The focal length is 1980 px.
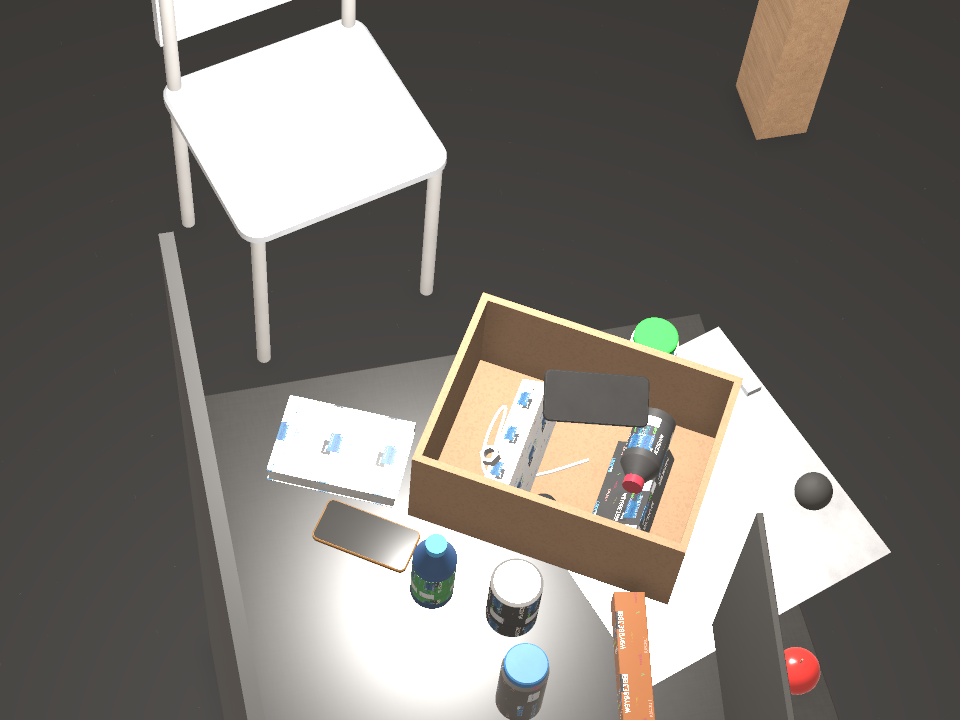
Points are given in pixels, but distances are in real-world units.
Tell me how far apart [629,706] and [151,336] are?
5.679ft

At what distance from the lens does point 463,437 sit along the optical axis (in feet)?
9.774

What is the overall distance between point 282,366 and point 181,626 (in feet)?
2.000

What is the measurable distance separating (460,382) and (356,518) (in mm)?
250

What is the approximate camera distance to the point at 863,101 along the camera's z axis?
4.577 m

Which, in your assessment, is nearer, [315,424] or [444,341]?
[315,424]

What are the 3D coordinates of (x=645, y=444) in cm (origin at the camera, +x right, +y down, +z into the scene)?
(23.8, 12.2, 285.7)

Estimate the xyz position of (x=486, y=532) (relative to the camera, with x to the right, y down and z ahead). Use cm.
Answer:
(0.9, 24.9, 286.9)

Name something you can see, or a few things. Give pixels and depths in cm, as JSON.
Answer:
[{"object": "phone", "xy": [366, 535], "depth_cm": 287.9}, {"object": "can", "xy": [514, 597], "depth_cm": 273.1}]

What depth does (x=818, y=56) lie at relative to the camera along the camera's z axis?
4.277 m

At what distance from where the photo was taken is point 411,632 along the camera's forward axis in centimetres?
281.3

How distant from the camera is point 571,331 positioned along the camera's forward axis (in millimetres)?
2902

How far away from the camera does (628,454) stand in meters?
2.855

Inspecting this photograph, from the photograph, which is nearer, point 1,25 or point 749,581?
point 749,581

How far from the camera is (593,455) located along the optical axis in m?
2.977

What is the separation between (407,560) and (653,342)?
0.483 m

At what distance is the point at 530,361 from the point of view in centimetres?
300.7
